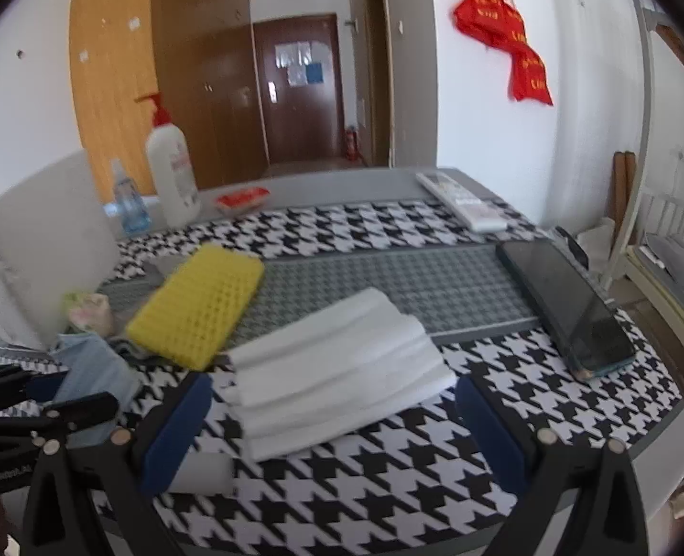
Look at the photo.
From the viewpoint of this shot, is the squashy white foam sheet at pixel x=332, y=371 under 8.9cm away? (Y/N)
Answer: N
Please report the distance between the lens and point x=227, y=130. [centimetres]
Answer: around 203.8cm
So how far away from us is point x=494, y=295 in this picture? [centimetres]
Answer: around 21.6cm
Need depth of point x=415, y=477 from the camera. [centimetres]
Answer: around 11.3cm
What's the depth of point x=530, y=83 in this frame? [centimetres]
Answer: around 89.3cm
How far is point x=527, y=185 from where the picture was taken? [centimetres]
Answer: around 129.2cm
